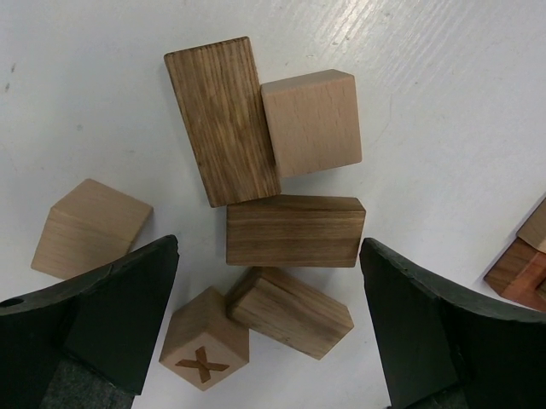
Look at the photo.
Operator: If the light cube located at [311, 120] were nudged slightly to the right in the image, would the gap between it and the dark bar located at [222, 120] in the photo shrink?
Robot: no
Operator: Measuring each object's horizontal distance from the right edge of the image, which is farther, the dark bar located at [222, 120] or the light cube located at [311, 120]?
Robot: the dark bar
